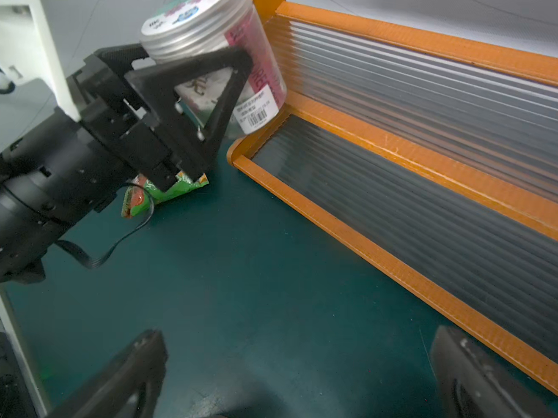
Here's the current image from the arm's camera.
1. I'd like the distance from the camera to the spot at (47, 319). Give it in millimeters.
451
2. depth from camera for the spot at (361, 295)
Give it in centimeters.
33.7
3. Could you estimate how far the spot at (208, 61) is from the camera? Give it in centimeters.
18.6
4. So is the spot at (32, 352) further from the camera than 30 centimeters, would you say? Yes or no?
Yes.
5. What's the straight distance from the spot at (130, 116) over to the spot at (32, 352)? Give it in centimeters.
42.2
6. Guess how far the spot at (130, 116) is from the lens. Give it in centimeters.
18.7
